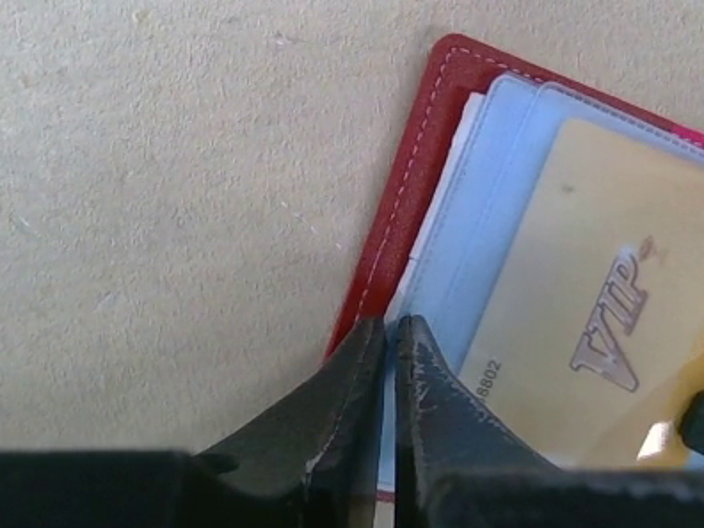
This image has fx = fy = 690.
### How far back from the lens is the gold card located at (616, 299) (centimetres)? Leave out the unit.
14.7

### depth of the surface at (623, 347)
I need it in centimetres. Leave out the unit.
14.8

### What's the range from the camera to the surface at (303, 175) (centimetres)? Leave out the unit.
14.6

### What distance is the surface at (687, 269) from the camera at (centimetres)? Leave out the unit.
14.7

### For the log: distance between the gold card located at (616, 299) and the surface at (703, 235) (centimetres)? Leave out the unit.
2.5

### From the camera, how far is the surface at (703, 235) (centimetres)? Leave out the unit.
14.8

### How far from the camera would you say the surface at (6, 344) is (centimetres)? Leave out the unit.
14.3

